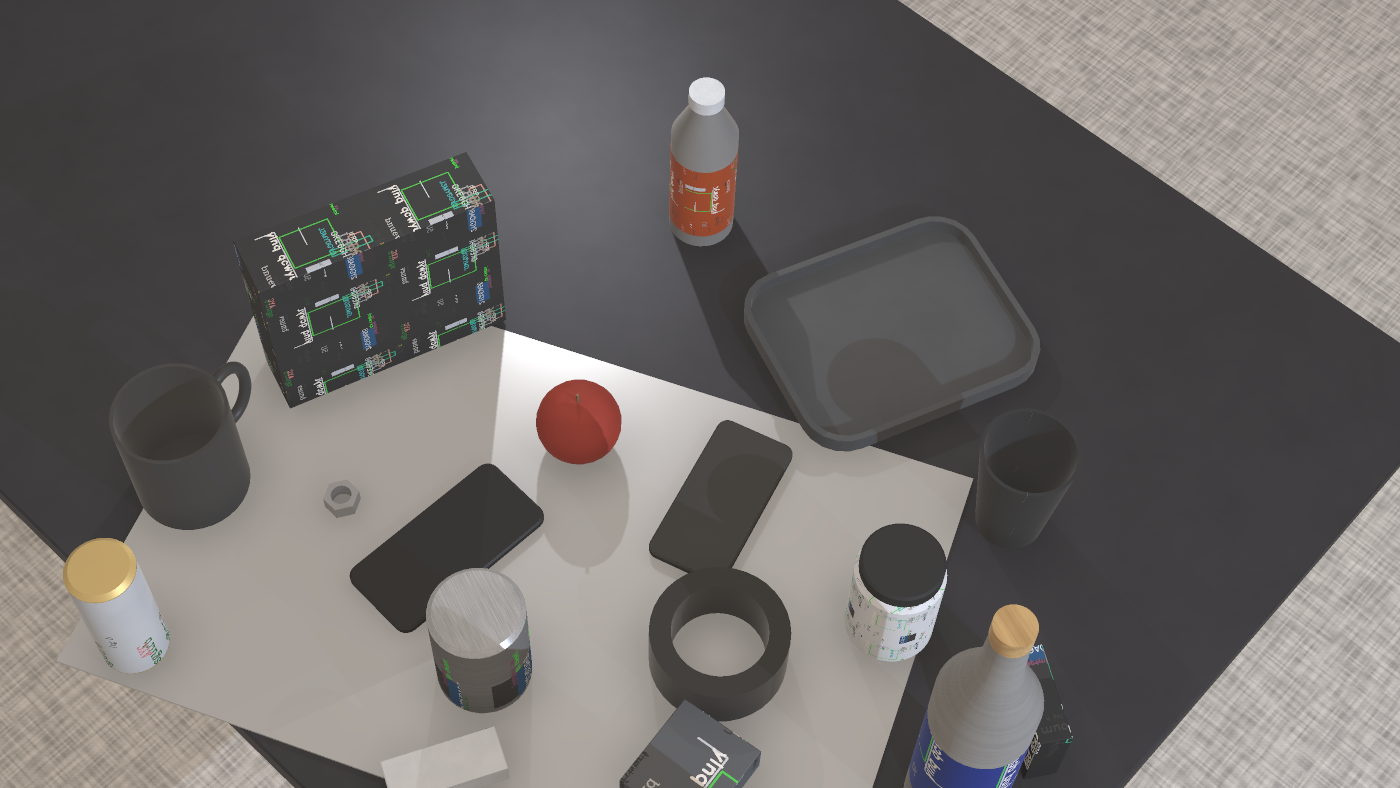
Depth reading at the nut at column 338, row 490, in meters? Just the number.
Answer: 1.68
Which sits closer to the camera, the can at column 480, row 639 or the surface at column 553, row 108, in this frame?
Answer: can at column 480, row 639
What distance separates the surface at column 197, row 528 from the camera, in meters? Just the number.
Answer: 1.66
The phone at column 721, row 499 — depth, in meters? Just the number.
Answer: 1.68
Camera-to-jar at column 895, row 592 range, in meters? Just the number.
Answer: 1.53
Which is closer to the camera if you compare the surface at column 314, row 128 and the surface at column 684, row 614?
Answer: surface at column 684, row 614
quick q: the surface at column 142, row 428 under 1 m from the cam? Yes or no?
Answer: No.
